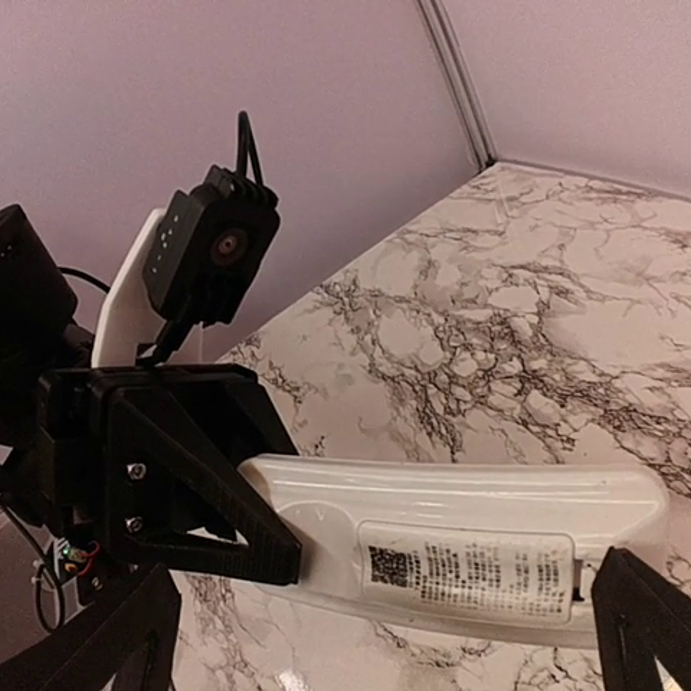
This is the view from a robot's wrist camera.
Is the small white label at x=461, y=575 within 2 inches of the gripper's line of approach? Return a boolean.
True
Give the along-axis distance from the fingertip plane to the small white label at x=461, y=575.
~13 millimeters.
